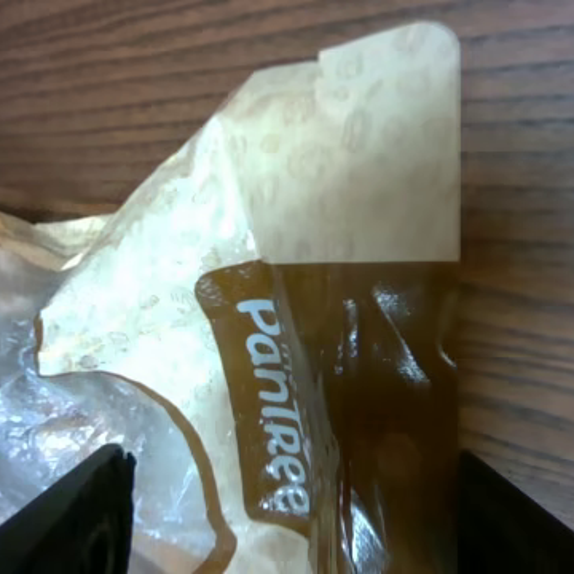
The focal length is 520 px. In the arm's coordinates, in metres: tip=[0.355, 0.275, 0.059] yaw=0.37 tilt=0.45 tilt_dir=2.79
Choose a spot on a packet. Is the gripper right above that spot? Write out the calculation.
Packet: pixel (203, 327)
Spot straight below the gripper: (374, 372)
Error right in the picture ≈ -0.039 m
Error up in the picture ≈ 0.017 m
Picture right, in the arm's axes = (cos(yaw), sin(yaw)) = (cos(0.37), sin(0.37)) = (0.932, 0.362)
Picture up, in the arm's axes = (-sin(yaw), cos(yaw)) = (-0.362, 0.932)
Move = error right × picture right + error up × picture up = -0.039 × (0.932, 0.362) + 0.017 × (-0.362, 0.932) = (-0.043, 0.002) m
Goal = tip + move = (0.355, 0.275) + (-0.043, 0.002) = (0.312, 0.277) m
Distance to move = √((-0.043)² + 0.002²) = 0.043 m
Lined up (within 0.02 m)? 0.043 ≥ 0.02, so no
